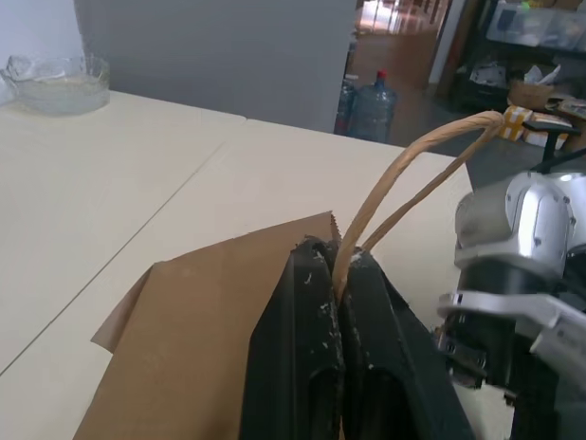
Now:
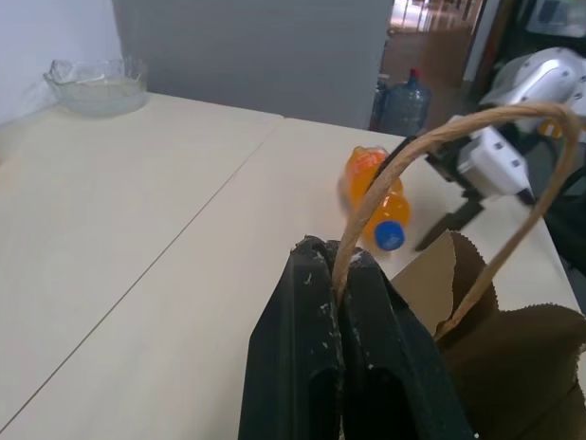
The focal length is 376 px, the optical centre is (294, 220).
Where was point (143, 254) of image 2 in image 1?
[101, 254]
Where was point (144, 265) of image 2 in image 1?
[102, 264]
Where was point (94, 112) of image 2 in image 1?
[53, 110]
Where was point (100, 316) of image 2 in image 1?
[56, 315]
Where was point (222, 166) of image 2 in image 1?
[183, 167]
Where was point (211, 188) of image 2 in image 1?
[172, 189]
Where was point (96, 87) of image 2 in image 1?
[55, 86]
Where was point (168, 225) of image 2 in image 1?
[127, 225]
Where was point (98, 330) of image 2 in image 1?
[53, 328]
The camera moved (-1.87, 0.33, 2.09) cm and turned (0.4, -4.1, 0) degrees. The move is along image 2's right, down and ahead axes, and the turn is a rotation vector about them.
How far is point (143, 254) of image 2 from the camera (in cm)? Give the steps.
Same point in image 1: (101, 254)
Lens distortion: small
Corrected for the turn = (101, 254) rotated by (-0.4, 4.1, 0) degrees = (134, 255)
Parallax in x = 134 - 143 = -9 px, too small to triangulate
Depth ≈ 37.1 cm
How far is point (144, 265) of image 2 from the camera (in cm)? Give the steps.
Same point in image 1: (102, 264)
Lens distortion: small
Corrected for the turn = (102, 264) rotated by (-0.4, 4.1, 0) degrees = (135, 265)
Parallax in x = 135 - 144 = -9 px, too small to triangulate
Depth ≈ 36.0 cm
